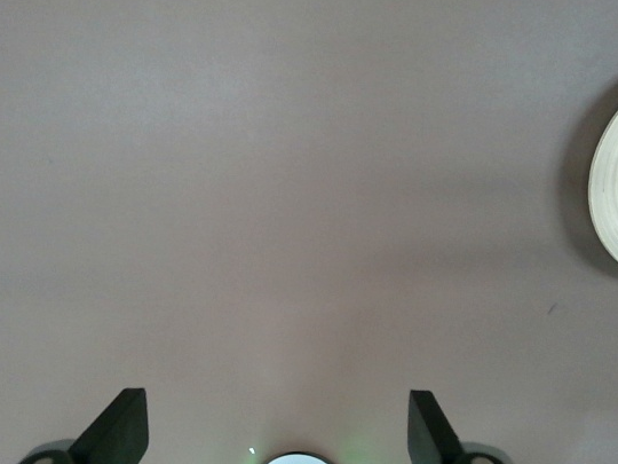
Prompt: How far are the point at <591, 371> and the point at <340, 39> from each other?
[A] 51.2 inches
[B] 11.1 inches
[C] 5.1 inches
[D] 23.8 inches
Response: D

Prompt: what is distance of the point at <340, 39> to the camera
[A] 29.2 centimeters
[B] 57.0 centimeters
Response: B

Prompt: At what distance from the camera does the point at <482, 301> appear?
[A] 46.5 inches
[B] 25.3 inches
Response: B

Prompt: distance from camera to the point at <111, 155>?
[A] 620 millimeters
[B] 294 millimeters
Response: A

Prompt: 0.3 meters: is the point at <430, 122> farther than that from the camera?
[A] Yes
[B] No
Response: A

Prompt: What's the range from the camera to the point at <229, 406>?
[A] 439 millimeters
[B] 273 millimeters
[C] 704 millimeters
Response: C

